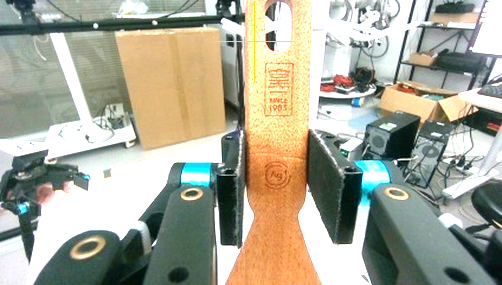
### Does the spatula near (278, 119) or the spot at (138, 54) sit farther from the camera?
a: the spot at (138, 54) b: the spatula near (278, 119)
a

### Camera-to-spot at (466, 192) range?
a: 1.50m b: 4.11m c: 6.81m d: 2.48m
a

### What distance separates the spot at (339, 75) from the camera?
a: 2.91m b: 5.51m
a

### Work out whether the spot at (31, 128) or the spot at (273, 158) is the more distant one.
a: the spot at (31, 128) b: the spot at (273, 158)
a

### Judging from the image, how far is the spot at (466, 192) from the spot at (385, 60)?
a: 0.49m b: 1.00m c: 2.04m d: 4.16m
c

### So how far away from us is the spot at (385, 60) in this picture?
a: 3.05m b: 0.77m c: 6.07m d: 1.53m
a

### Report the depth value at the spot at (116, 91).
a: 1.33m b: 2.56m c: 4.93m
b

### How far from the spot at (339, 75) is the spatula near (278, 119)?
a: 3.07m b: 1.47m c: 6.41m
a

